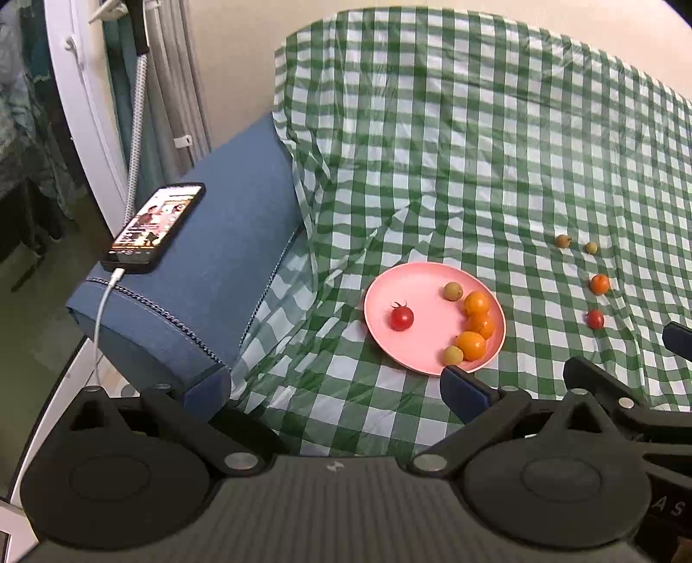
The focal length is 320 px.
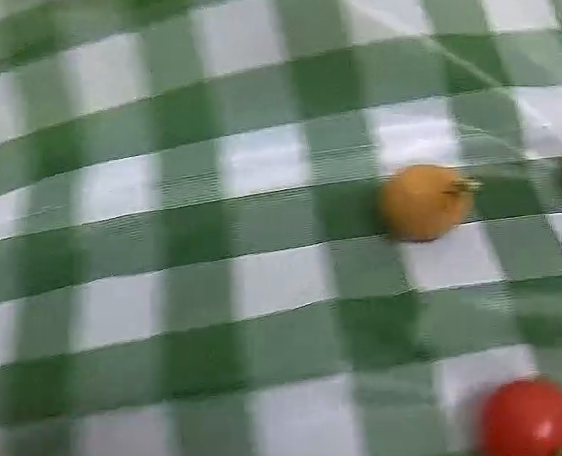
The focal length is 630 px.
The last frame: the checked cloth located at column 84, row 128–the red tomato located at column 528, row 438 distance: 218 mm
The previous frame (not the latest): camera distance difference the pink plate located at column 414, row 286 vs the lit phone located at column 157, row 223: 152 mm
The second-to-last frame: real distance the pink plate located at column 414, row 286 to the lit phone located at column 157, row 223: 359 mm
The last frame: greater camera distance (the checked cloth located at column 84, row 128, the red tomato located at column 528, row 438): the checked cloth
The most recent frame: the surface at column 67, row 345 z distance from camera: 217 mm
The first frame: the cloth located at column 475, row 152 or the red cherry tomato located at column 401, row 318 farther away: the cloth
